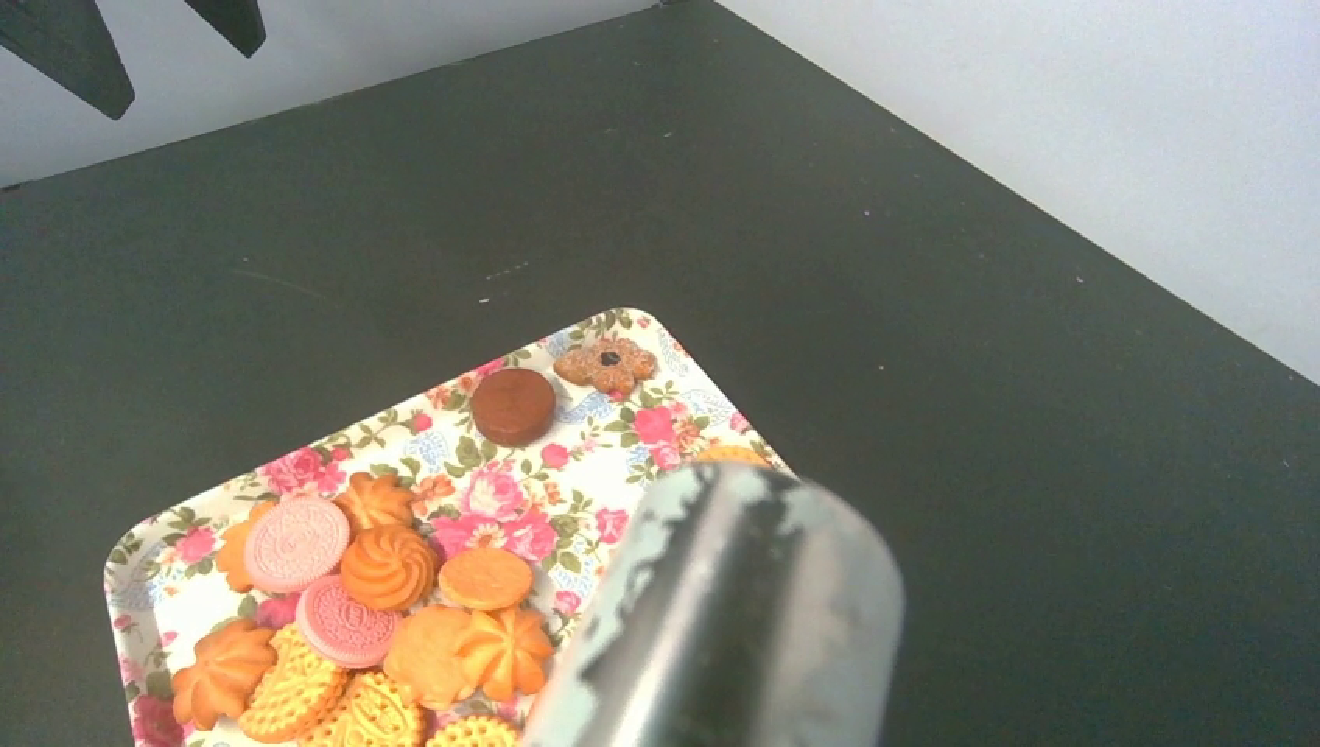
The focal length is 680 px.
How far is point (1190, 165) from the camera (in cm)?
45.1
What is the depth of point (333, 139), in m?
0.527
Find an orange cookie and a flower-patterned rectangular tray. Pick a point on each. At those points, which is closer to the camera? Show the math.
Orange cookie: at (487, 576), depth ≈ 30.1 cm
Flower-patterned rectangular tray: at (537, 498), depth ≈ 34.2 cm
Compare the depths: 30.1 < 34.2
Closer: orange cookie
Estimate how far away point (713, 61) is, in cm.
63.7
